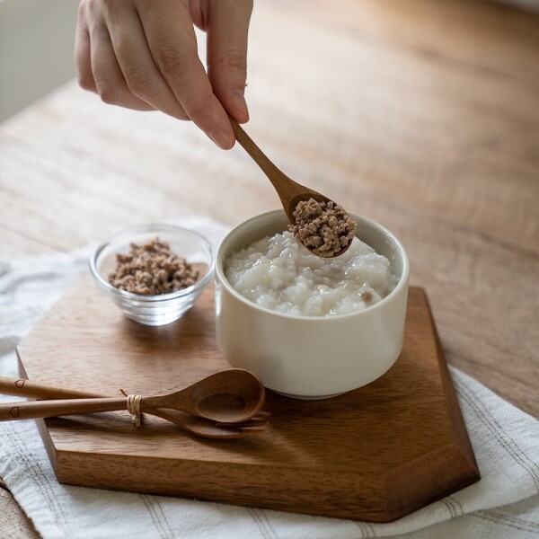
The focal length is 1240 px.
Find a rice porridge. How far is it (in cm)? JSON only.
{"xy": [309, 277], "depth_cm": 64.9}
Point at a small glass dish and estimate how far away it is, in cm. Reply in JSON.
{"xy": [163, 301], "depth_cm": 69.8}
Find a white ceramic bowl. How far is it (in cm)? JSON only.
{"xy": [311, 338], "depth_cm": 62.0}
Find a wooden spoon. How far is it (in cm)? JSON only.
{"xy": [282, 181], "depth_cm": 66.5}
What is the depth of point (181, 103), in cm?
66.2
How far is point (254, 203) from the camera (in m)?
0.854
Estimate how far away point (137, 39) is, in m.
0.658
